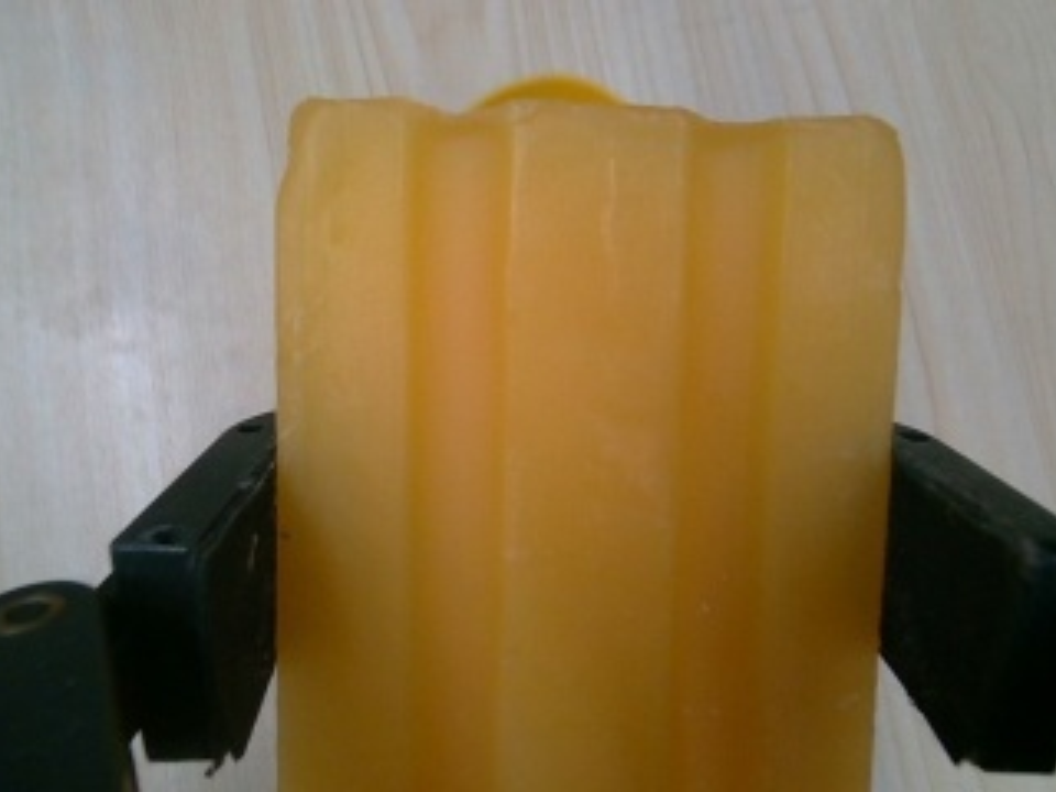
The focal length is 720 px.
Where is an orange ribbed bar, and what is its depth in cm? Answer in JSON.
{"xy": [585, 410], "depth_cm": 7.3}
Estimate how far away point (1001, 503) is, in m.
0.07
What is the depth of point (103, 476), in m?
0.19
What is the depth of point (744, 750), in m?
0.08
